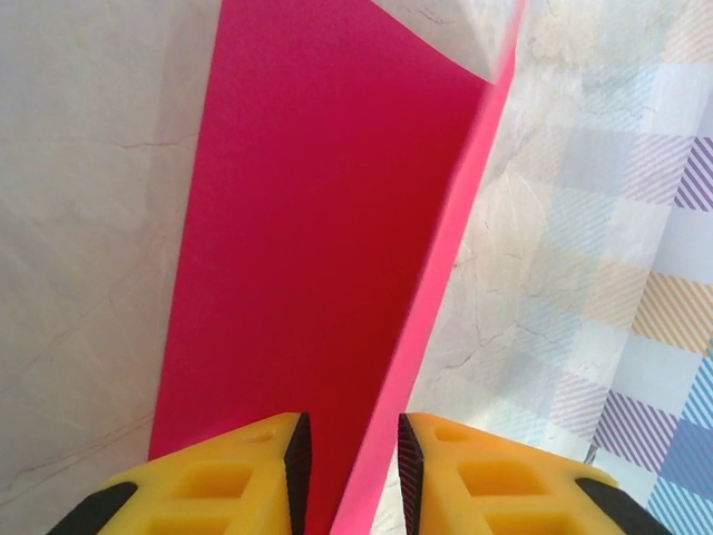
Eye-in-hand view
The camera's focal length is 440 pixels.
Operator: Estimate the distance from the camera to the point at (x=646, y=219). (in inches) Number only.
Robot: 16.2
Operator: Estimate the distance from the camera to the point at (x=121, y=300). (in inches) Number only.
Robot: 3.0
Operator: Estimate the distance from the camera to the point at (x=472, y=221). (in inches) Number only.
Robot: 6.3
